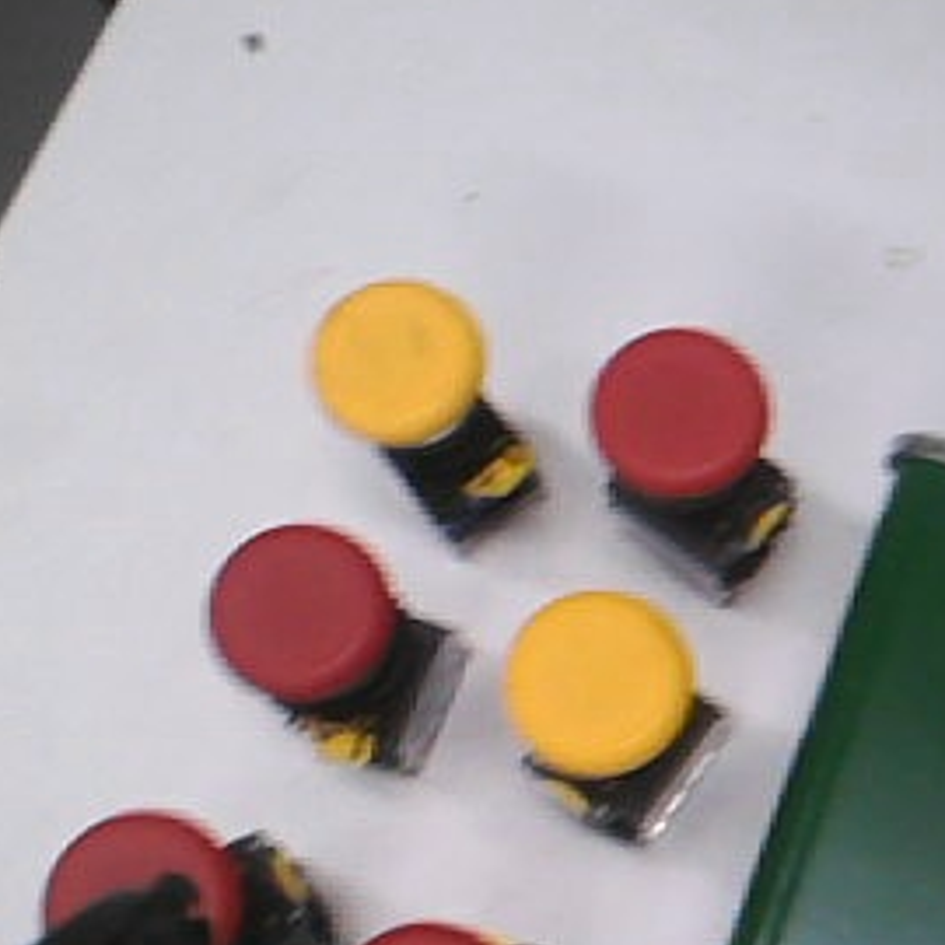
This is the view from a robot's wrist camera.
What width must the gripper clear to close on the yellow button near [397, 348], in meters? 0.04 meters
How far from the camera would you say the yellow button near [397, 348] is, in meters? 0.36 meters
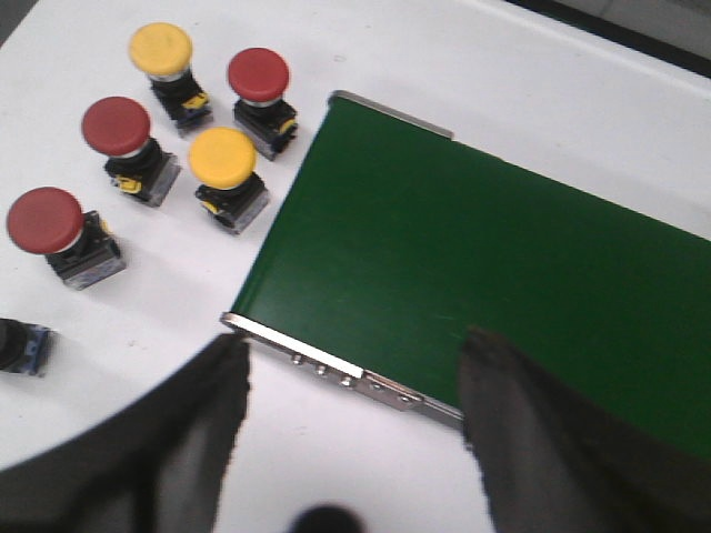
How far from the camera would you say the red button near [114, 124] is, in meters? 0.31 meters
